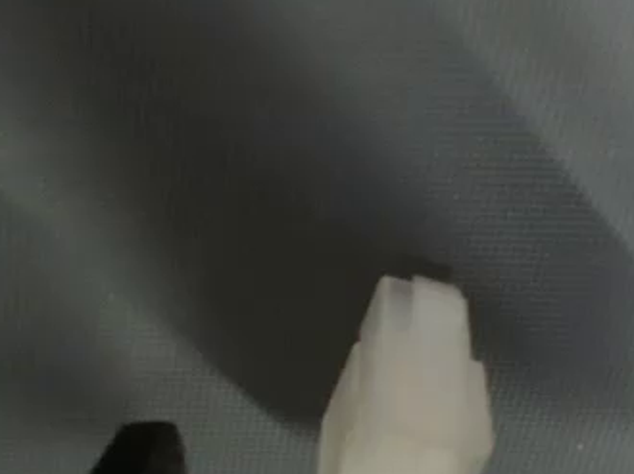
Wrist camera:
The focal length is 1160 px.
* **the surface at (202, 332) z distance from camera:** 13.3 cm
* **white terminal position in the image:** (398, 467)
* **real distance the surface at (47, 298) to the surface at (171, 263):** 1.5 cm
